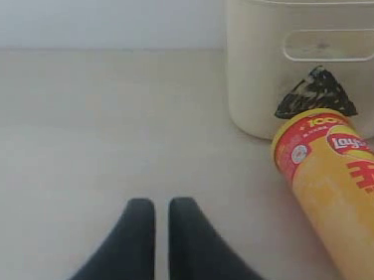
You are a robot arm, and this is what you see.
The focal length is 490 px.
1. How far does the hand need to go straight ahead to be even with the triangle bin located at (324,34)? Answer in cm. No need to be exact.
32 centimetres.
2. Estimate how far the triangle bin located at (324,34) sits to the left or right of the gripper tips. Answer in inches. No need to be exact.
Right by 5 inches.
